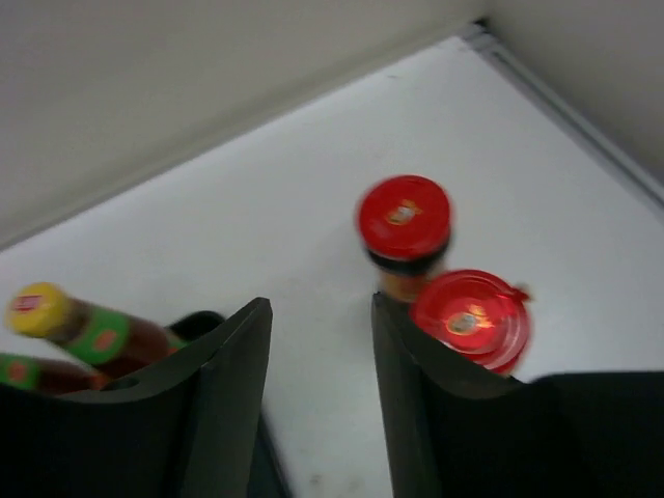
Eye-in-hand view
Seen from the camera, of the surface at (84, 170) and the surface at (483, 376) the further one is the surface at (84, 170).
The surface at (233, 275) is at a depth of 44.8 centimetres.
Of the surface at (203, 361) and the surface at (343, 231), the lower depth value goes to the surface at (203, 361).
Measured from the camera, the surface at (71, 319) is 25.1 centimetres away.
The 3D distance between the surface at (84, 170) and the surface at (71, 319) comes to 38.0 centimetres.
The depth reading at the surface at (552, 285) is 36.1 centimetres.
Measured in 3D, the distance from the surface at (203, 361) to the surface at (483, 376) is 5.7 centimetres.
